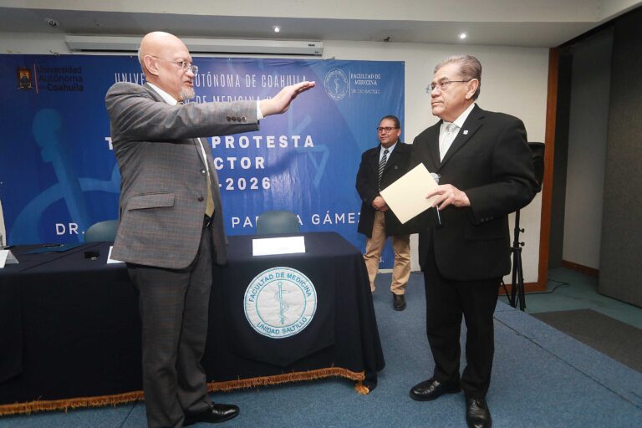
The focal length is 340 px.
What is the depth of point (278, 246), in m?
1.792
